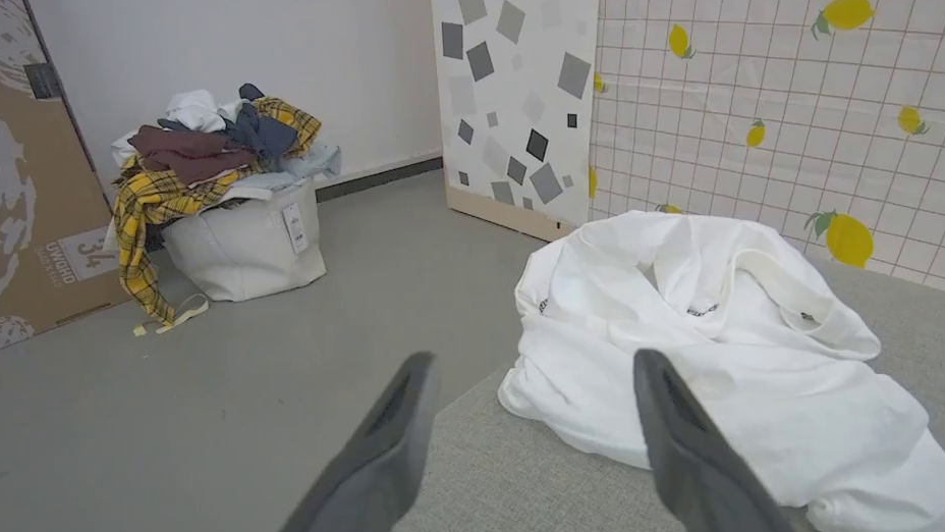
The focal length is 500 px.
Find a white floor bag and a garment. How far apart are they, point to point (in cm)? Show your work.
White floor bag: at (244, 249), depth ≈ 113.9 cm
Garment: at (737, 310), depth ≈ 34.6 cm
Gap across the image ≈ 78.3 cm
Depth gap = 113.9 - 34.6 = 79.3 cm
Distance = √(gap across the image² + depth gap²) = √(78.3² + 79.3²) = 111.4 cm
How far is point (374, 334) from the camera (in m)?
1.08
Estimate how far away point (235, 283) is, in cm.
119.1
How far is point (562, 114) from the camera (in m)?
1.21
